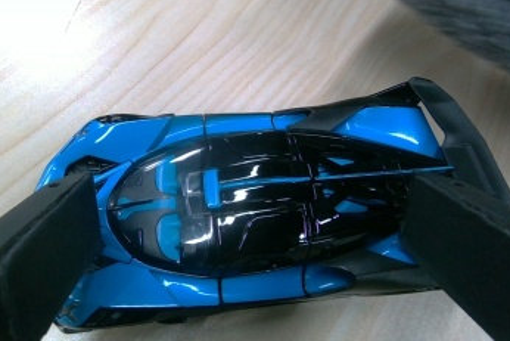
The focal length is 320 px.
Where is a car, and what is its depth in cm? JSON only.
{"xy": [251, 201], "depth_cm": 8.6}
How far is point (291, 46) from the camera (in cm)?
16.0
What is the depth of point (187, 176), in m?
0.094
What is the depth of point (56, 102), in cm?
14.0
